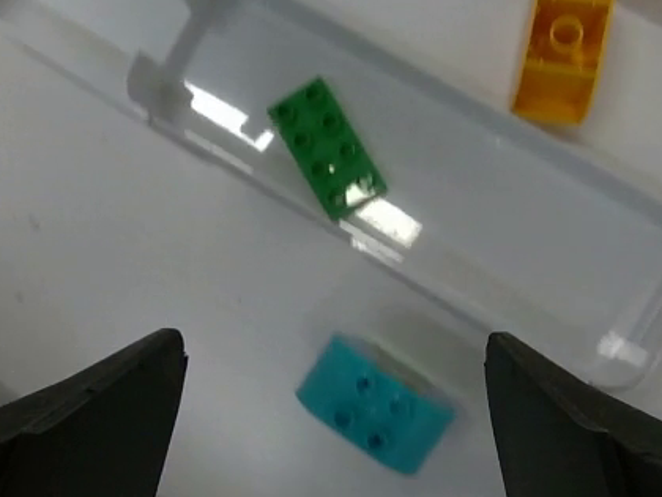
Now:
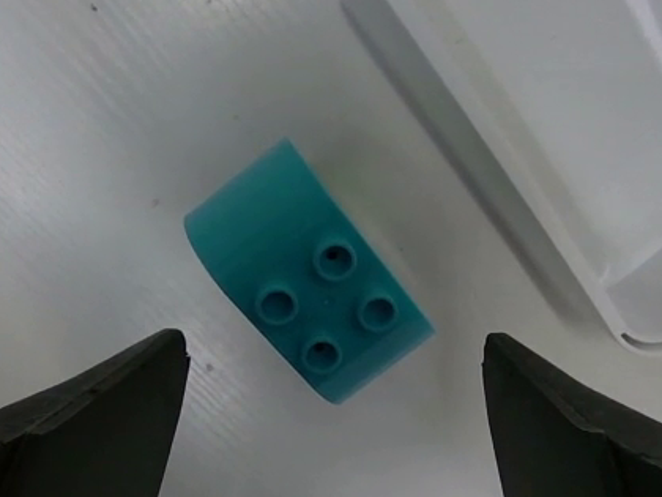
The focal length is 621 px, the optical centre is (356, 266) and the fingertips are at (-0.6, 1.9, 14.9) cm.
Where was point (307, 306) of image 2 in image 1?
[360, 416]
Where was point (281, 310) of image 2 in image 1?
[346, 421]
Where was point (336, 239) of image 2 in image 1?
[362, 373]
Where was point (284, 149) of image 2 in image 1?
[335, 336]
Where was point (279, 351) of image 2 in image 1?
[356, 446]
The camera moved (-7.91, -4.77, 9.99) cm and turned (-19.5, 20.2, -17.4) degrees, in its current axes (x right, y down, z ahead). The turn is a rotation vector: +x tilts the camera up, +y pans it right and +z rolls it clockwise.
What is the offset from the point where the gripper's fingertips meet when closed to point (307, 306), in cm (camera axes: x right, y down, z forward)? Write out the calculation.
Match in image 1: (360, 416)
Lens distortion: small
With the camera's turn undone = (360, 416) rotated by (19.5, -20.2, 17.4) degrees = (120, 165)
Disparity in x = 120 - 307 = -187 px
Pixels from centre = 120 - 356 = -236 px
Depth = (focal length * move right - pixels from centre * move ahead) / disparity = (621 * (-7.91) - (-236) * 9.99) / (-187) = (-4912.11 - (-2357.64)) / (-187) = -2554.47 / (-187) = 13.7 cm
Right of the camera = (x - centre x) * depth / focal length = (307 - 356) * 13.7 / 621 = -1.1 cm
Down from the camera = (y - centre y) * depth / focal length = (306 - 266) * 13.7 / 621 = 0.9 cm
From the fingertips = (right, down, depth) - fingertips = (-1.1, 0.9, 13.7) - (-0.6, 1.9, 14.9) = (-0.5, -1.0, -1.2) cm
Between the fingers? maybe
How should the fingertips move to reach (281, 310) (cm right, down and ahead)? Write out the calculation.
Match in image 1: (346, 421)
Lens distortion: small
With the camera's turn undone = (346, 421) rotated by (19.5, -20.2, 17.4) degrees = (104, 165)
Disparity in x = 104 - 281 = -177 px
Pixels from centre = 104 - 356 = -252 px
Depth = (focal length * move right - pixels from centre * move ahead) / disparity = (621 * (-7.91) - (-252) * 9.99) / (-177) = (-4912.11 - (-2517.48)) / (-177) = -2394.63 / (-177) = 13.5 cm
Right of the camera = (x - centre x) * depth / focal length = (281 - 356) * 13.5 / 621 = -1.6 cm
Down from the camera = (y - centre y) * depth / focal length = (310 - 266) * 13.5 / 621 = 1.0 cm
From the fingertips = (right, down, depth) - fingertips = (-1.6, 1.0, 13.5) - (-0.6, 1.9, 14.9) = (-1.0, -0.9, -1.4) cm
Between the fingers? maybe
